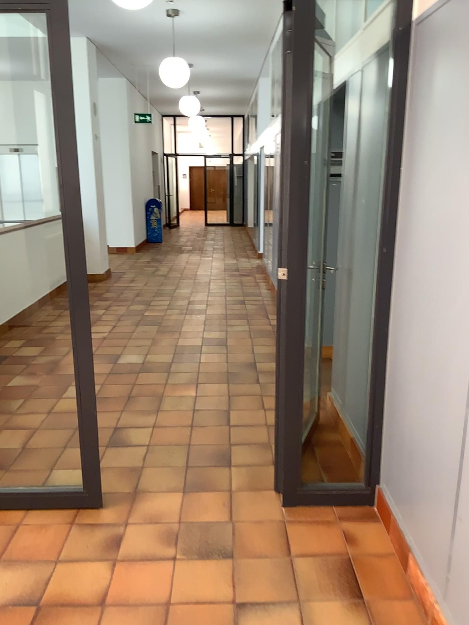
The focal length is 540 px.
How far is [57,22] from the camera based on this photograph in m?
2.33

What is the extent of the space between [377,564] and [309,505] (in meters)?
0.47

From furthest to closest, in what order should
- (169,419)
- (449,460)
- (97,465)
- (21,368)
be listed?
1. (21,368)
2. (169,419)
3. (97,465)
4. (449,460)

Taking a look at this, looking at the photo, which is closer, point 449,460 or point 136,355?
point 449,460

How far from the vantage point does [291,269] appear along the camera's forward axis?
253 cm

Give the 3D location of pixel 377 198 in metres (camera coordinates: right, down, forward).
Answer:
(0.74, -0.59, 2.80)

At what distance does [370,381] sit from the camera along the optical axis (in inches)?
108

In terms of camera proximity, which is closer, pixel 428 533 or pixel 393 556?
pixel 428 533

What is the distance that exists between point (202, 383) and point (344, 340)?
140cm

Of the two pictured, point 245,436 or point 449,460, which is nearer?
point 449,460

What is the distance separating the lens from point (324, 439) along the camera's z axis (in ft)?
10.3

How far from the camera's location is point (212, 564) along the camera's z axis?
2274mm

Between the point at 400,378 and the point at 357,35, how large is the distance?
1835 mm

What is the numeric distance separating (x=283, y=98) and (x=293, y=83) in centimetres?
8

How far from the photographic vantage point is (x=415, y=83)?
6.95 feet

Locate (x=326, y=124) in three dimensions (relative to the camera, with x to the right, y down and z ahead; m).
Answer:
(0.76, -1.54, 4.42)

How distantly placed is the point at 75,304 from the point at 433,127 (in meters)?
1.73

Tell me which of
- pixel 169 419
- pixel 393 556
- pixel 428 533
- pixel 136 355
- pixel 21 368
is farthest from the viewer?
pixel 136 355

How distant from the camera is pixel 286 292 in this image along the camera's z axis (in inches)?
101

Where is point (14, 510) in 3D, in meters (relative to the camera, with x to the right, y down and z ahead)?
(-1.07, 0.96, 2.63)

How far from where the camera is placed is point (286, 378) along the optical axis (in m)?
2.64

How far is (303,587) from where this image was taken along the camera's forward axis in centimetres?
215

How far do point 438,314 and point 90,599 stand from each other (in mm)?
1680
